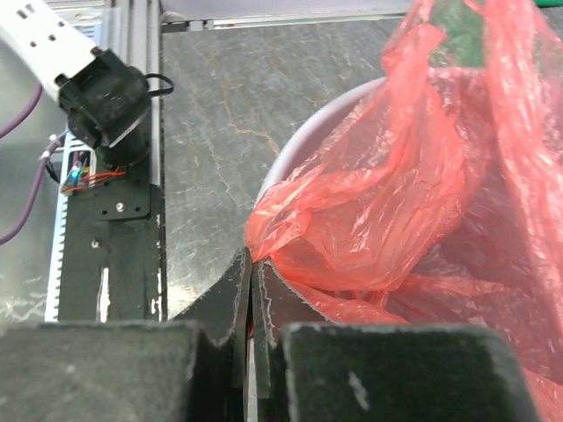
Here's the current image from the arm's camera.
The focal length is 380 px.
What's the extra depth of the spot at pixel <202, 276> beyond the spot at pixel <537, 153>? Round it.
Estimated 10 inches.
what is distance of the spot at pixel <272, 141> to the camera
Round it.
The camera is 21 inches from the spot at pixel <272, 141>.
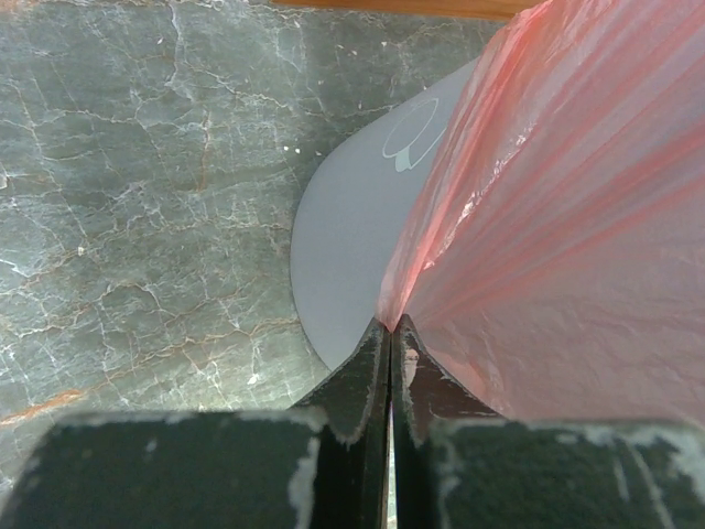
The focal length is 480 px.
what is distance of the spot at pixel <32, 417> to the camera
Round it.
The camera is 8 inches from the spot at pixel <32, 417>.
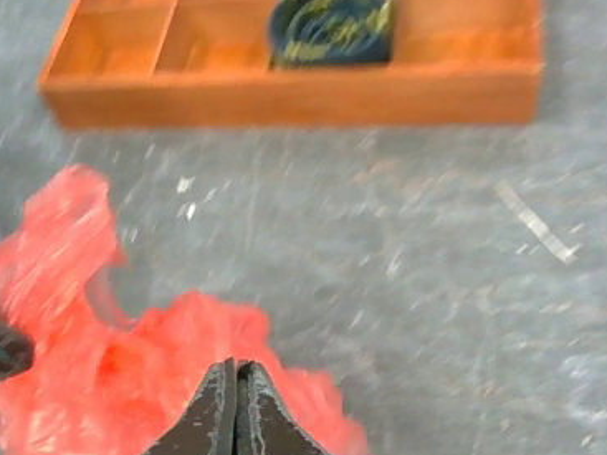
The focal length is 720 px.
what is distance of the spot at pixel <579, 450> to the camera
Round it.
The camera is 14 inches from the spot at pixel <579, 450>.
